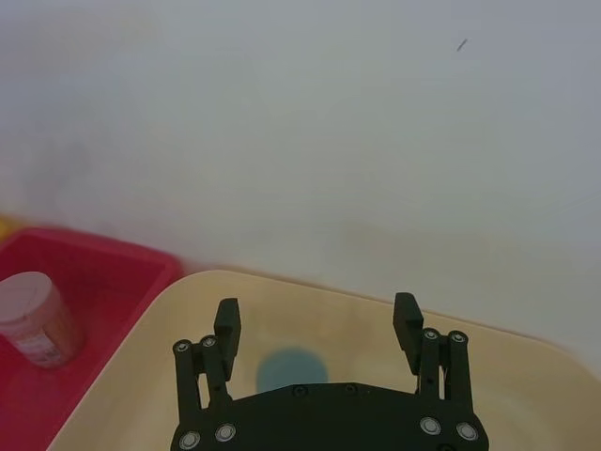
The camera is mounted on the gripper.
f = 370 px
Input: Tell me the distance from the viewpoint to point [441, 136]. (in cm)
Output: Approximately 20.1 centimeters.
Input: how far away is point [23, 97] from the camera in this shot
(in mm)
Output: The camera is 281 millimeters from point [23, 97].
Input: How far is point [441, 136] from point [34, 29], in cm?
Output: It's about 26.6 centimeters.
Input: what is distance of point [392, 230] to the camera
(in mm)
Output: Around 256 millimeters.
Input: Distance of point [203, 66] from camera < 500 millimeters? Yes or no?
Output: yes
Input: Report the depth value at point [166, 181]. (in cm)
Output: 29.6 centimeters from the camera.
